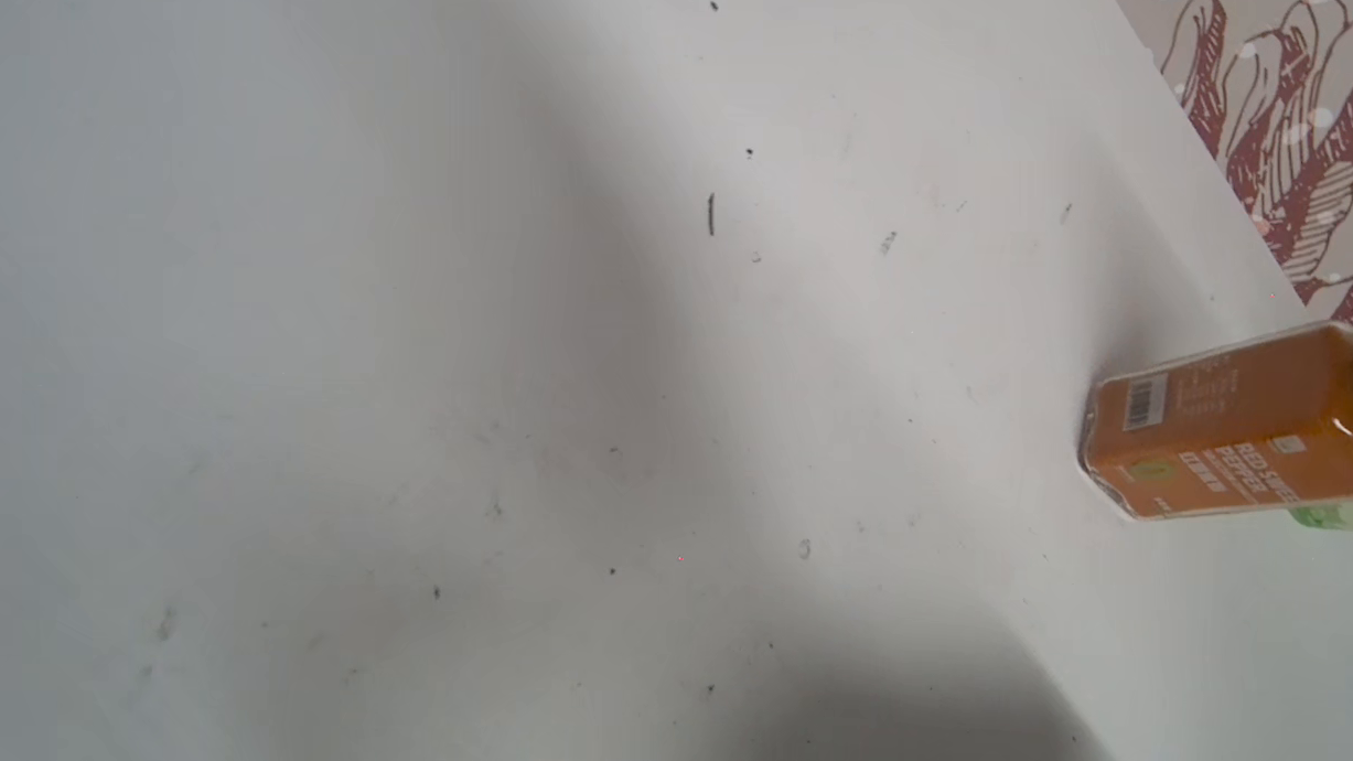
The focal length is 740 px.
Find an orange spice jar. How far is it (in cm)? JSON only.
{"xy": [1306, 415], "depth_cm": 22.9}
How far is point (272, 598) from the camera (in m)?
0.15
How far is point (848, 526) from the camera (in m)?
0.23
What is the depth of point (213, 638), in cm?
14.3
